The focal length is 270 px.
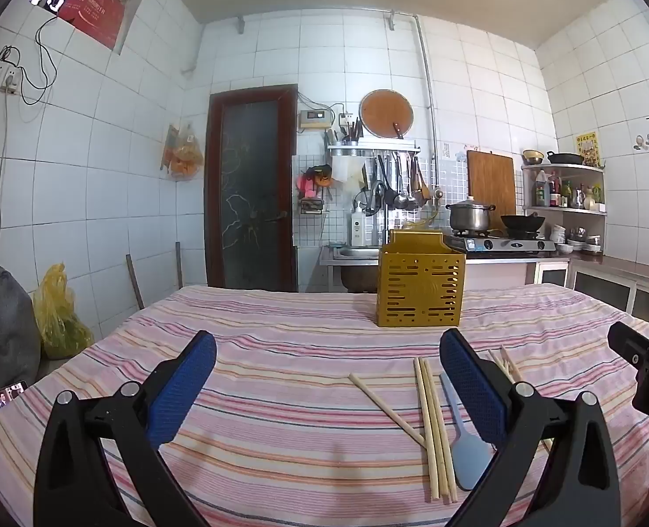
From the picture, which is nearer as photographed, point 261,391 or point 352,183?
point 261,391

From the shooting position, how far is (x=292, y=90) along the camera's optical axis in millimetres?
1586

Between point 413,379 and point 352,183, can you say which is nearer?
point 413,379

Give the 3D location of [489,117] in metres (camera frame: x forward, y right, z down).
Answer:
(1.573, 1.265, -1.112)

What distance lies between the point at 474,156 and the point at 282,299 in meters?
1.76

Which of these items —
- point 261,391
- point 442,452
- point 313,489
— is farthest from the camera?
point 261,391

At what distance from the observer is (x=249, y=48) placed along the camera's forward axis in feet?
5.00

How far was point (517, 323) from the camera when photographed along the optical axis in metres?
0.39

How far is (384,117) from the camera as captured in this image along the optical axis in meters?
1.59

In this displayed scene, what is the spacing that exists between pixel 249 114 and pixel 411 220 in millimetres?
1322

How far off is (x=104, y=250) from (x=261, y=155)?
3.772ft

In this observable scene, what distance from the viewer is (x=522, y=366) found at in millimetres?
268

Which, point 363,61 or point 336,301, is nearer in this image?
point 336,301

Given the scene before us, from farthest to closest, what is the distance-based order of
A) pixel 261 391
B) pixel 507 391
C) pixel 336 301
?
pixel 336 301 → pixel 261 391 → pixel 507 391

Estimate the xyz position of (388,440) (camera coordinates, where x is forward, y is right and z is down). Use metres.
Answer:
(0.194, 0.055, 0.153)

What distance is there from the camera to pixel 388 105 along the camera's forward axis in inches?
61.93

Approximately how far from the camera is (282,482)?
0.15 metres

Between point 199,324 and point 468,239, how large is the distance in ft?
4.16

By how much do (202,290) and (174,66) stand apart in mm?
1830

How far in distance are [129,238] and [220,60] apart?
1474mm

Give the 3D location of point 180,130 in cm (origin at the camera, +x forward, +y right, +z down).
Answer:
(160.4, -104.7, -95.7)

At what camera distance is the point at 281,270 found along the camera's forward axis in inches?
70.48

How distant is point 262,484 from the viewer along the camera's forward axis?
0.480ft
